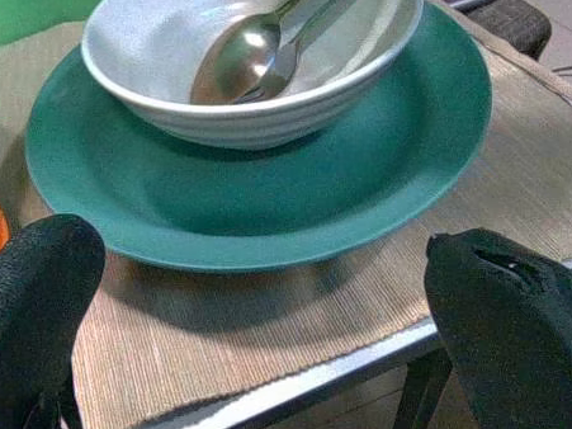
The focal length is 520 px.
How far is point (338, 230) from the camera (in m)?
0.201
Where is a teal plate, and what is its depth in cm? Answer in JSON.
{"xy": [253, 179], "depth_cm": 25.0}
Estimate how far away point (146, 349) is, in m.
0.206
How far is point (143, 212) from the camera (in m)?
0.236
